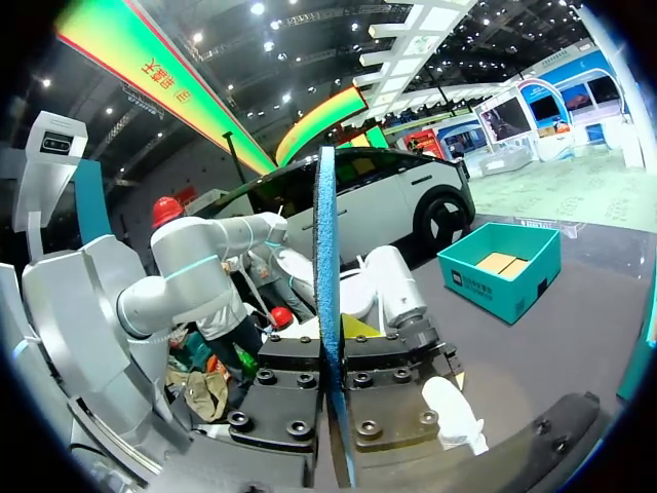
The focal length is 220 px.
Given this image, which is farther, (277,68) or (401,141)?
(401,141)

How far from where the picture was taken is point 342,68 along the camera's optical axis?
5.19 m

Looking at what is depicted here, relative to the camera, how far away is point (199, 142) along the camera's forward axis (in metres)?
5.64

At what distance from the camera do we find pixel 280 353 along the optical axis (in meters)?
0.08

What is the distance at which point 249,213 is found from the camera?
8.705 feet

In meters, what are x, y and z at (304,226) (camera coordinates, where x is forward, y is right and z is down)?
(2.644, -0.357, -0.128)

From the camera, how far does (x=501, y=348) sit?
34.7 cm

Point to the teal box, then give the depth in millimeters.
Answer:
[502, 269], 611 millimeters

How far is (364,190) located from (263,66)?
15.673 ft

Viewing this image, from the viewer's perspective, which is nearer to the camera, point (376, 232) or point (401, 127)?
point (376, 232)

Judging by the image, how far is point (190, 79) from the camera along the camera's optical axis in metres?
3.50

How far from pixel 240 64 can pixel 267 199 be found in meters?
4.32

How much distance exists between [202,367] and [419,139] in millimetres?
8011

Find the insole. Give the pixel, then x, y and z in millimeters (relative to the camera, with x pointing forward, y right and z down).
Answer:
(329,277), at (90, -2, 17)

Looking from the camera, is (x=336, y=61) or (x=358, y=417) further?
(x=336, y=61)

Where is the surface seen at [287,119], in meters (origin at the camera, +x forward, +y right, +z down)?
(6.348, -1.506, -3.868)

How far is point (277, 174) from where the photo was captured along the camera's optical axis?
266.9 centimetres

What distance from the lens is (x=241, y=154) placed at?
240.22 inches

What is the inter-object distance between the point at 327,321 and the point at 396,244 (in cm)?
286.5
